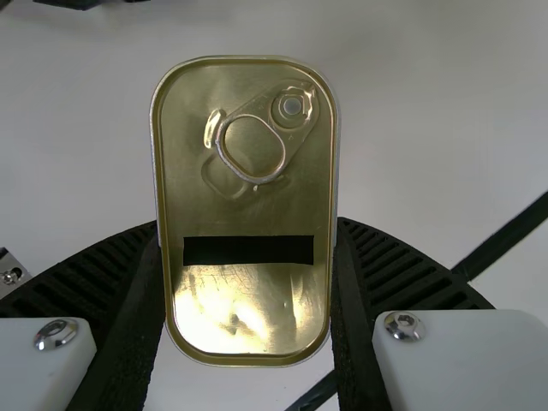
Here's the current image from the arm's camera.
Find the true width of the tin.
approx. 5.2 cm
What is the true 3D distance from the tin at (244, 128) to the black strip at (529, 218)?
approx. 28.0 cm
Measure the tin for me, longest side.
approx. 9.2 cm
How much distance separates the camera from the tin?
approx. 9.4 cm
